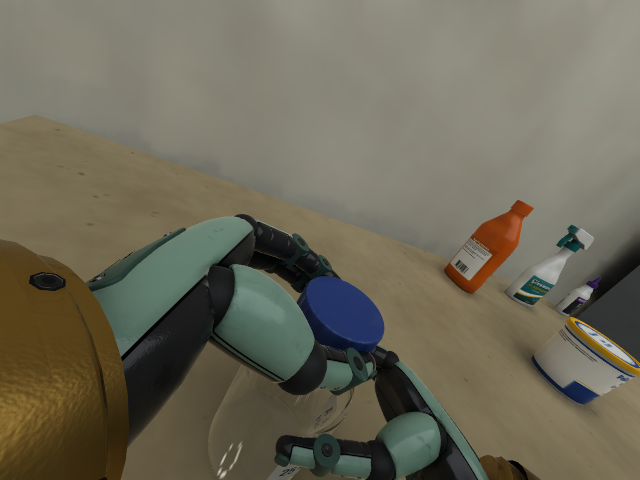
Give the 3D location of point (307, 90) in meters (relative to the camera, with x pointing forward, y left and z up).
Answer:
(0.572, 0.027, 0.318)

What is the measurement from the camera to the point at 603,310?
1.23 m

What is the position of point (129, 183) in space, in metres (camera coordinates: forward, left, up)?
(0.403, 0.286, 0.085)

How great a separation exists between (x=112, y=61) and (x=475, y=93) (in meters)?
0.78

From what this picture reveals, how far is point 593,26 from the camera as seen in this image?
65.0 cm

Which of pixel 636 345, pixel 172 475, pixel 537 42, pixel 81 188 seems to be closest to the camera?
pixel 172 475

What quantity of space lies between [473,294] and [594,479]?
1.360 ft

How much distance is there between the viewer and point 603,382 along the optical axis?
17.42 inches

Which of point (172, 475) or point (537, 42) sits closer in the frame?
point (172, 475)

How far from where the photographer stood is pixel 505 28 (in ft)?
1.98

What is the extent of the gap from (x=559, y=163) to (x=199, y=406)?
1.15 m

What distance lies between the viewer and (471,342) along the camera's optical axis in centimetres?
48.4

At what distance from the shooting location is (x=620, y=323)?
3.840 feet

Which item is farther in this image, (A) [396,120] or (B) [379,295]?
(A) [396,120]

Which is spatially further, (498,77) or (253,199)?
(498,77)

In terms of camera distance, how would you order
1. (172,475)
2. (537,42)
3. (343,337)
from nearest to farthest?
(343,337) → (172,475) → (537,42)

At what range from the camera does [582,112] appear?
0.78 m

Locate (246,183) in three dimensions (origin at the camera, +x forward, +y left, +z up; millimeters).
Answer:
(647, 177, 136)

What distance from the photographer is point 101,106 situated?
501 mm

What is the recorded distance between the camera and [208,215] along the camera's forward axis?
1.414 ft

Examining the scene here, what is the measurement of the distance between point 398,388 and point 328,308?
0.09m

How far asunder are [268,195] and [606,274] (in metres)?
1.74

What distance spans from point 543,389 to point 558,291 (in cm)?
117.0
